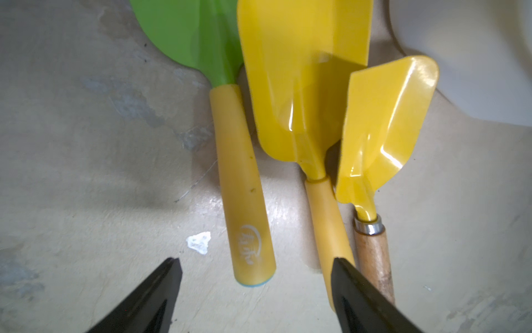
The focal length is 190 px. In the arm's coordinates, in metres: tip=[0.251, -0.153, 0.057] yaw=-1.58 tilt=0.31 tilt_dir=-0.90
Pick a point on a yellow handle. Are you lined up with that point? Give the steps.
Yellow handle: pixel (242, 197)
Spot straight below the gripper: (256, 264)
Offset right in the image ~ -0.005 m
Offset up in the image ~ 0.032 m
Image right, in the arm's axes = (cos(yaw), sin(yaw)) = (cos(-1.58), sin(-1.58)) = (-0.009, -1.000)
Image up, in the arm's axes = (-sin(yaw), cos(yaw)) = (1.000, -0.009)
Move = offset right * image right + offset up * image up = -0.005 * (-0.009, -1.000) + 0.032 * (1.000, -0.009) = (0.032, 0.005) m
New position = tip + move = (0.251, -0.153) + (0.032, 0.005) = (0.283, -0.148) m
Distance to move = sqrt(0.032**2 + 0.005**2) = 0.032 m
Lined up (within 0.02 m)? 0.032 >= 0.02, so no
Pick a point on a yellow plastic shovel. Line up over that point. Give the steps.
Yellow plastic shovel: pixel (305, 39)
Spot straight below the gripper: (256, 264)
Offset right in the image ~ 0.030 m
Offset up in the image ~ 0.103 m
Image right, in the arm's axes = (cos(yaw), sin(yaw)) = (cos(-1.58), sin(-1.58)) = (-0.009, -1.000)
Image up, in the arm's axes = (-sin(yaw), cos(yaw)) = (1.000, -0.009)
Move = offset right * image right + offset up * image up = 0.030 * (-0.009, -1.000) + 0.103 * (1.000, -0.009) = (0.103, -0.031) m
New position = tip + move = (0.251, -0.153) + (0.103, -0.031) = (0.354, -0.184) m
Distance to move = sqrt(0.103**2 + (-0.031)**2) = 0.108 m
Lined up before the move (within 0.02 m)? 0.108 >= 0.02, so no
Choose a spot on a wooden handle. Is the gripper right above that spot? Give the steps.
Wooden handle: pixel (372, 245)
Spot straight below the gripper: (256, 264)
Offset right in the image ~ 0.093 m
Offset up in the image ~ -0.021 m, ignoring height (the point only appears above the landing spot because of the viewpoint)
Image right, in the arm's axes = (cos(yaw), sin(yaw)) = (cos(-1.58), sin(-1.58)) = (-0.009, -1.000)
Image up, in the arm's axes = (-sin(yaw), cos(yaw)) = (1.000, -0.009)
Move = offset right * image right + offset up * image up = 0.093 * (-0.009, -1.000) + (-0.021) * (1.000, -0.009) = (-0.022, -0.093) m
New position = tip + move = (0.251, -0.153) + (-0.022, -0.093) = (0.229, -0.246) m
Distance to move = sqrt((-0.022)**2 + (-0.093)**2) = 0.096 m
Lined up (within 0.02 m)? 0.096 >= 0.02, so no
